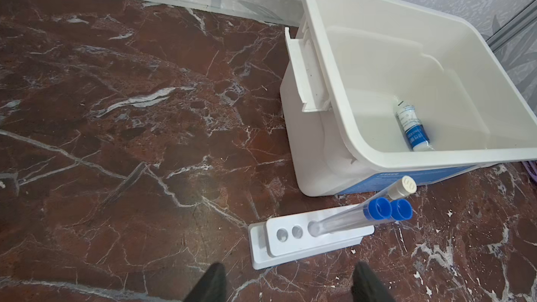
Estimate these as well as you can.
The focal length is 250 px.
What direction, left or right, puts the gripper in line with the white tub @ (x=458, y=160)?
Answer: right
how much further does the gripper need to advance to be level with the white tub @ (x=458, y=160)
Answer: approximately 14.9 cm
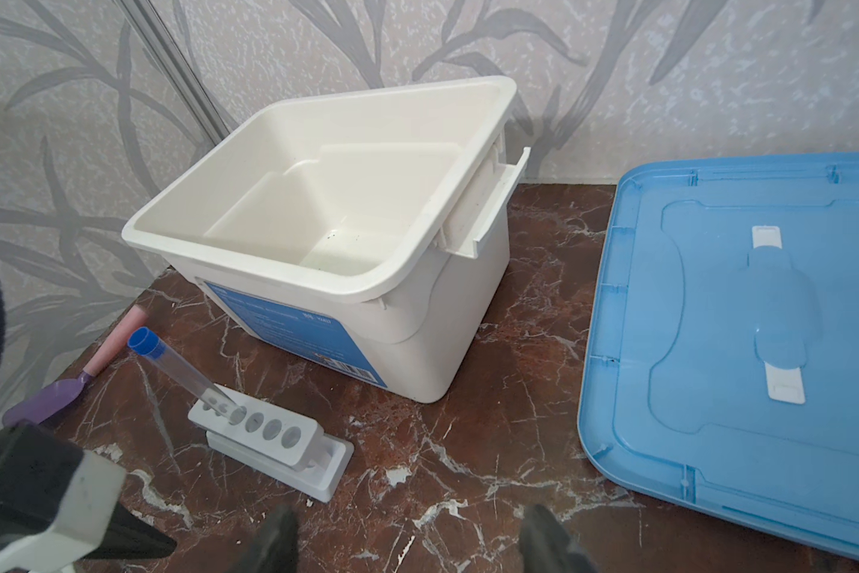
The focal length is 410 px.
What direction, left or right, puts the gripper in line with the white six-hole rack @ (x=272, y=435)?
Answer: left
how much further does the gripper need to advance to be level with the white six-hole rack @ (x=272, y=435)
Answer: approximately 19.7 cm
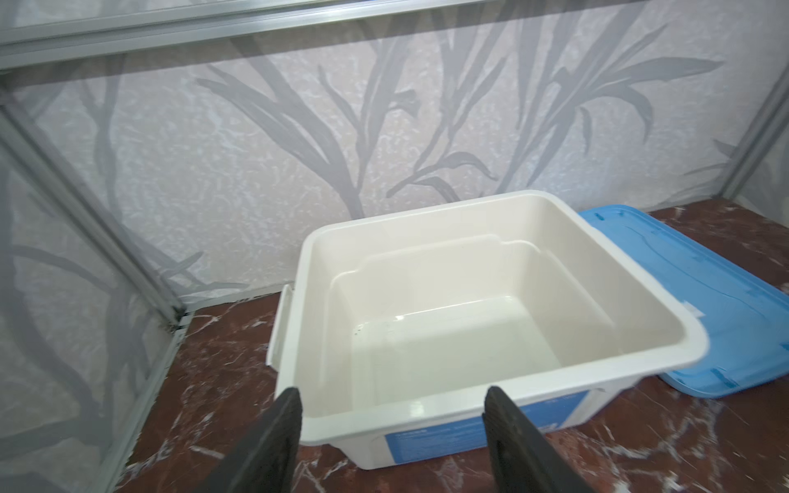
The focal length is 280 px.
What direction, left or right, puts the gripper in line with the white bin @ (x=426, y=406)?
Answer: right
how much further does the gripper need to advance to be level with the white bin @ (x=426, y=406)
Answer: approximately 6.1 cm
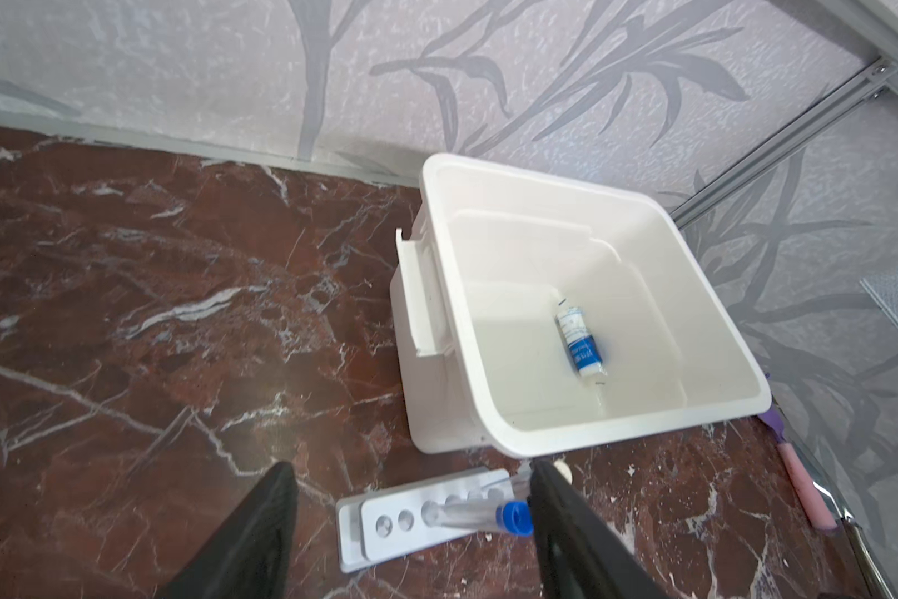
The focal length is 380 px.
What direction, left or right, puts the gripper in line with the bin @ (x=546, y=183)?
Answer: right
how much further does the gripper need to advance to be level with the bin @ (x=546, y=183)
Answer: approximately 31.6 cm
